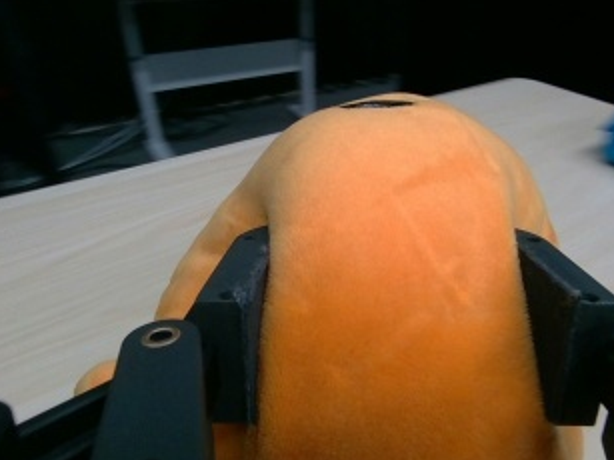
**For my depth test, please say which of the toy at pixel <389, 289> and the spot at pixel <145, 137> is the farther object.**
The spot at pixel <145, 137> is further.

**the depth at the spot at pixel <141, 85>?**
It's 182.7 cm away.

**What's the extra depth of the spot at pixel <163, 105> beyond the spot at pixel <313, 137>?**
The spot at pixel <163, 105> sits 215.5 cm further back.

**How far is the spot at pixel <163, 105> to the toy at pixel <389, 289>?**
Approximately 238.6 cm.

